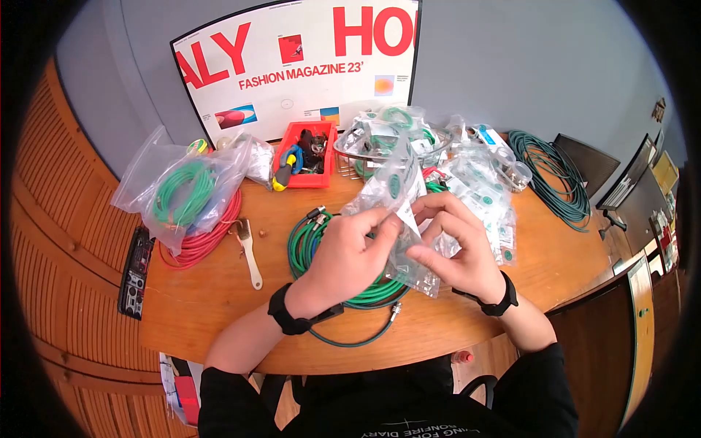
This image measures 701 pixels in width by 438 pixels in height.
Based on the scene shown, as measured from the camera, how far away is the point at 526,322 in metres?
0.227

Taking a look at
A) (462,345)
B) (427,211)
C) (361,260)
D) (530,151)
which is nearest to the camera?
(361,260)

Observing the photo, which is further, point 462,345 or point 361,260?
point 462,345

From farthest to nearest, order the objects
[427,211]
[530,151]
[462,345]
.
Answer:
[530,151]
[462,345]
[427,211]

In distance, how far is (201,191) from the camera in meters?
0.366

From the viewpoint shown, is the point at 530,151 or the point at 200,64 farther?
the point at 530,151

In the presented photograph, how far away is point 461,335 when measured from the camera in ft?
1.083

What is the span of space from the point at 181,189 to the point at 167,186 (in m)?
0.065

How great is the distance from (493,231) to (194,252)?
2.097 feet

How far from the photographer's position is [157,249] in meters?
0.424

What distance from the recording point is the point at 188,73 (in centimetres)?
36.4

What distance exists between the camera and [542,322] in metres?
0.233

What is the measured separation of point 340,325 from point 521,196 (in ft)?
1.808

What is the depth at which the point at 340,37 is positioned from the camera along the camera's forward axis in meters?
0.381

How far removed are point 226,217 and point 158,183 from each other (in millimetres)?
228

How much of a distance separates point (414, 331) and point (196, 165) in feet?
1.819

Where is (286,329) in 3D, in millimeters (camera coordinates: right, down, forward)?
(-73, 125, 222)

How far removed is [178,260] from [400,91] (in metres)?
0.683

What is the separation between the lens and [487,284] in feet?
0.706

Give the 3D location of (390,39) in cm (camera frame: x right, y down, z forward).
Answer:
(9.1, -41.6, 39.0)

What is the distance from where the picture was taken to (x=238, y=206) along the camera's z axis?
0.461 m

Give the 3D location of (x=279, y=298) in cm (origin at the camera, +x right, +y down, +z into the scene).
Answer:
(-7.9, 8.8, 22.7)

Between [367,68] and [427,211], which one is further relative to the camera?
[367,68]
